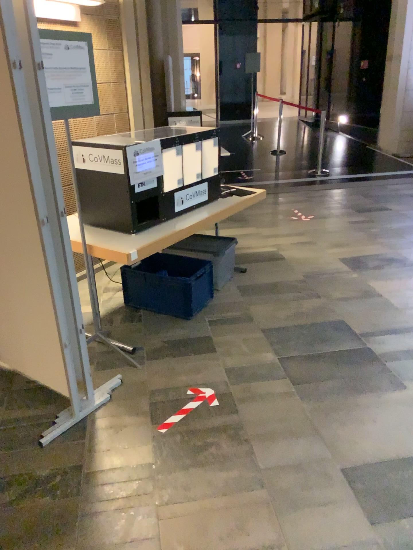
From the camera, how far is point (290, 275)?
3.91 metres

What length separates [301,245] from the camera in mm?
4594

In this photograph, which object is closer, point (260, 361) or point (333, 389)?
point (333, 389)

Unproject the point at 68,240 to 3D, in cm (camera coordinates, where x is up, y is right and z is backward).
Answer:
(16, -78, -261)

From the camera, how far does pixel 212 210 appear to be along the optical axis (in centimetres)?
322

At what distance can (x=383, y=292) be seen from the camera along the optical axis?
3537mm

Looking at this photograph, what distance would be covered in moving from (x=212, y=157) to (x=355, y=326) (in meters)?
1.56

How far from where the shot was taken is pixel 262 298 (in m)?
3.52

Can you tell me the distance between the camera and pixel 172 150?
9.61ft

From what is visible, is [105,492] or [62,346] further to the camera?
[62,346]

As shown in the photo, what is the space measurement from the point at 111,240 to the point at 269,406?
126cm

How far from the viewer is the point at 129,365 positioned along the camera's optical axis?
2748 mm

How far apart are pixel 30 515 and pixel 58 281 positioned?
958 mm

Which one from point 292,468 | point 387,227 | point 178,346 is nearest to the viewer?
point 292,468

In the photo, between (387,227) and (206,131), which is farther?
(387,227)

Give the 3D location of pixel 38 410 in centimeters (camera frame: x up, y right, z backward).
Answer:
(-74, -87, -238)

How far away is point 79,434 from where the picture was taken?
2217mm

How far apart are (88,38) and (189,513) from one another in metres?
2.25

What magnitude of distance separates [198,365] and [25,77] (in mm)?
1758

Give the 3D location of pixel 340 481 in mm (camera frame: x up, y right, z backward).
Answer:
(-885, 559, -1900)

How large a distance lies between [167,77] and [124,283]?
2.63 m

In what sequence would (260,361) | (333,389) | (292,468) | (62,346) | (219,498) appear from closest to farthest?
(219,498) → (292,468) → (62,346) → (333,389) → (260,361)

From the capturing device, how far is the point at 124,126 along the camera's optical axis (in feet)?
13.7
